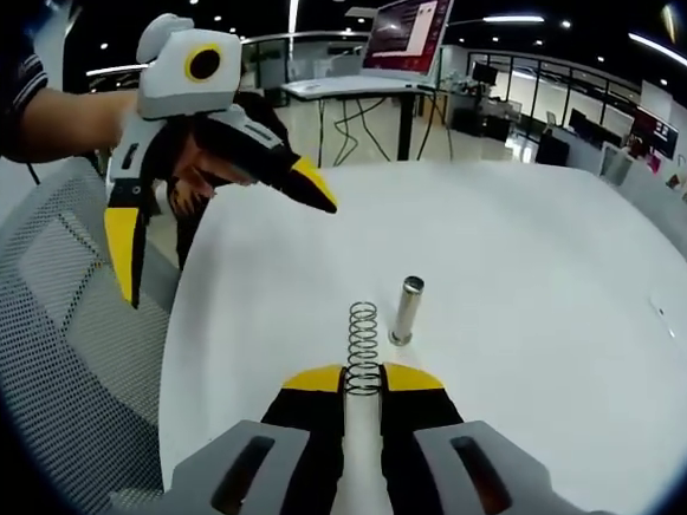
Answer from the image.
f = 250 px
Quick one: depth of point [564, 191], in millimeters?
400

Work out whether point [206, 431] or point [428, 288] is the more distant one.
point [428, 288]

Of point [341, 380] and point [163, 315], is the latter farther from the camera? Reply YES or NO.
YES

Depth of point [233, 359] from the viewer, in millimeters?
161

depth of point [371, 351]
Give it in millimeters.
166

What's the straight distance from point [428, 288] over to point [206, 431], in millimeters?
209

